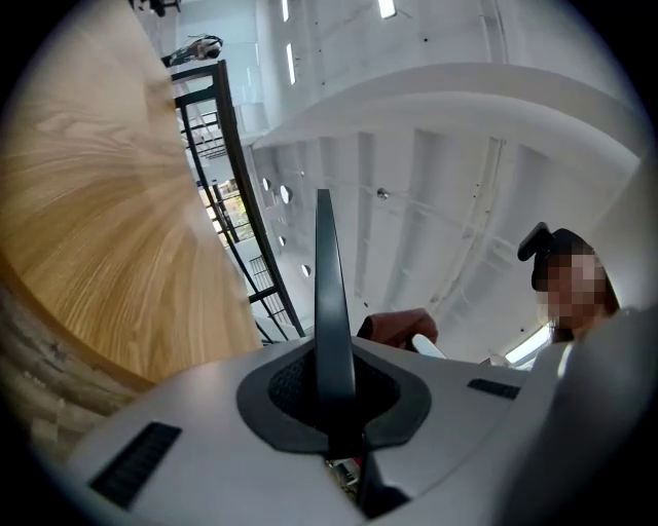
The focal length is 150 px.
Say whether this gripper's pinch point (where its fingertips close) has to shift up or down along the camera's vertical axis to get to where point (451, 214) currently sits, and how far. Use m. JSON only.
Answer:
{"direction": "up", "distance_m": 0.775}

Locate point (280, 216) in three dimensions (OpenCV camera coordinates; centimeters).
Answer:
(-213.5, -202.3, 678.5)

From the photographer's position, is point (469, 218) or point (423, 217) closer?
point (469, 218)

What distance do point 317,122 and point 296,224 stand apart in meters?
4.190

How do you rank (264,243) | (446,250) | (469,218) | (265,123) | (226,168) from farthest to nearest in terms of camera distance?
(226,168)
(265,123)
(446,250)
(469,218)
(264,243)

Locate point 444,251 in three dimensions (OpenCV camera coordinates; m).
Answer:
(2.019, -0.166, 2.327)

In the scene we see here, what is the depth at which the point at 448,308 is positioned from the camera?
8.360 feet

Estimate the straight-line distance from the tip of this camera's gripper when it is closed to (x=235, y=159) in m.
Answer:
0.910

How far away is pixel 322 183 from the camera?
454.2 centimetres

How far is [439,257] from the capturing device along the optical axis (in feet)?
8.045

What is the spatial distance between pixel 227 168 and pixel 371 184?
5863 millimetres

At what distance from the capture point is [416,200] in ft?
8.015

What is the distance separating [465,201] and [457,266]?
1.063m

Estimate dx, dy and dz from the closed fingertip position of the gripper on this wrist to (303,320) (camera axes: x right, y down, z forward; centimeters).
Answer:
(-95.3, 233.6, 591.7)

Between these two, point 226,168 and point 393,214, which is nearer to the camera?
point 393,214

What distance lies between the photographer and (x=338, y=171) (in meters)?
3.929

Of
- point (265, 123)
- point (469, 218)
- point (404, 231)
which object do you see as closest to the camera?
point (469, 218)

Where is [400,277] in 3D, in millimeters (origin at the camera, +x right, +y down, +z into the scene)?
(1761, 414, 3557)

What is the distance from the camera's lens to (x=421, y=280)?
3.022 metres

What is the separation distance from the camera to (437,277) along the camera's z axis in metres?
2.619

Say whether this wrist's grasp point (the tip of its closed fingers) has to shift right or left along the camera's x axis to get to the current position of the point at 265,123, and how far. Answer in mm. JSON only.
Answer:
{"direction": "left", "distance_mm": 2065}

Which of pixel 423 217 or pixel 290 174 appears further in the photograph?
pixel 290 174

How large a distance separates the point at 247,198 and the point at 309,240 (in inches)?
218.19

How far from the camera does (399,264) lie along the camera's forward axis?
3.431m

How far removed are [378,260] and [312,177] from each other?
3.420 metres

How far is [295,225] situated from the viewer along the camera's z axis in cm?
690.9

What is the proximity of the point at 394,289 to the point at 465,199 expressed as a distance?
2.744 meters
